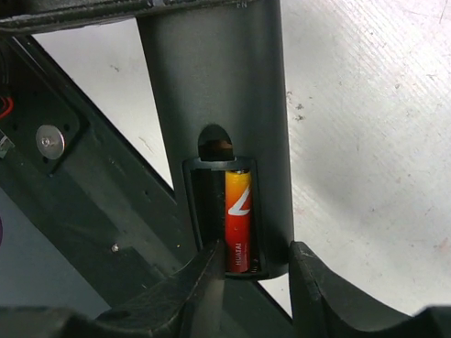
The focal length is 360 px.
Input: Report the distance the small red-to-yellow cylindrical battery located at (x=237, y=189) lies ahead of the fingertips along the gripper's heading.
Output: 0.3 inches
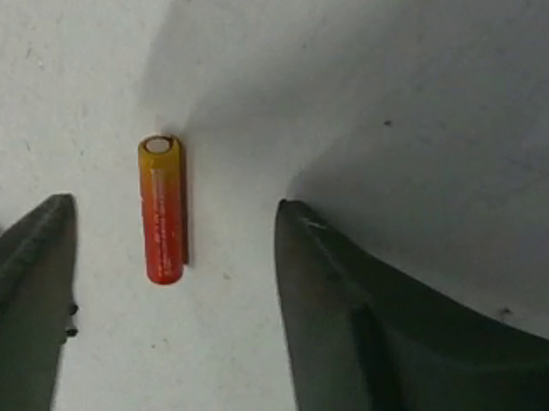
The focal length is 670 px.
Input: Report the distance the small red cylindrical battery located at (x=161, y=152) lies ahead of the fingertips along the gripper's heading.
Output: 0.7 inches
